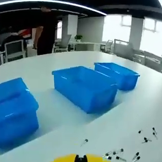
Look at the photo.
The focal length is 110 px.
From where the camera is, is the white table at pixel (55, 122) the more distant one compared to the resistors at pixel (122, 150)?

yep

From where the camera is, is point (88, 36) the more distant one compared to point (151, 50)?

yep

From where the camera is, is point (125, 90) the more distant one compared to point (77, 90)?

yep

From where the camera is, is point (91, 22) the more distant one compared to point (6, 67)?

yep

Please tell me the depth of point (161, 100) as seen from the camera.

The camera is separated from point (161, 100) by 32.2 centimetres.

